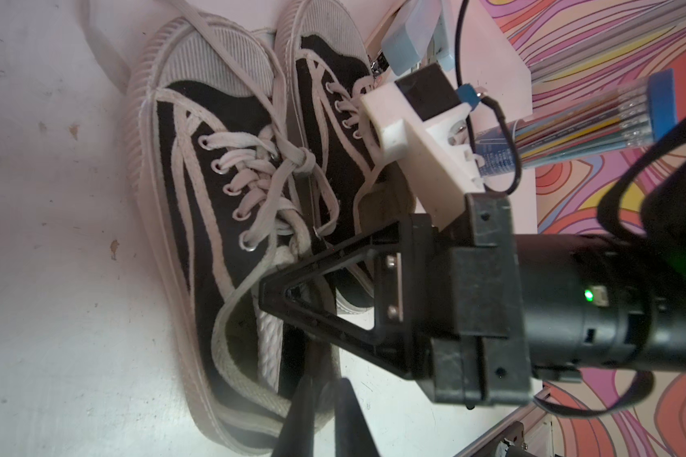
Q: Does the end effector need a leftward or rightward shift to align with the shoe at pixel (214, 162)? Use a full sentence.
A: Aligning the TCP with the shoe at pixel (214, 162) requires a shift to the left.
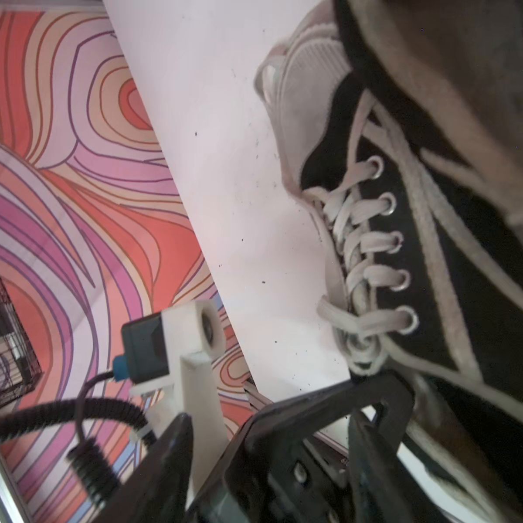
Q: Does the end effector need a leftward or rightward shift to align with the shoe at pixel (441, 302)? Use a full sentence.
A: Aligning the TCP with the shoe at pixel (441, 302) requires a shift to the right.
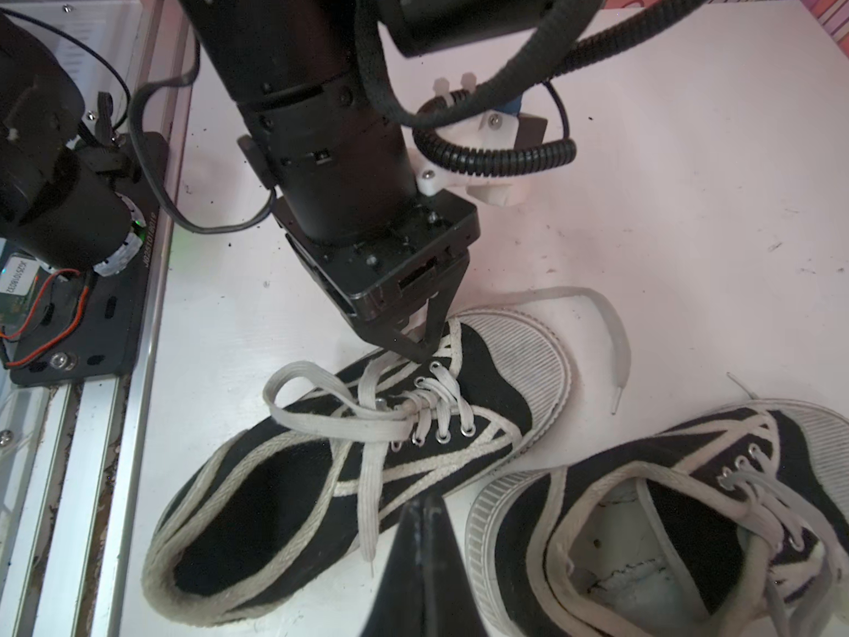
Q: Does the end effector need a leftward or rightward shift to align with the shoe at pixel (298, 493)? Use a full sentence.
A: Aligning the TCP with the shoe at pixel (298, 493) requires a shift to the left.
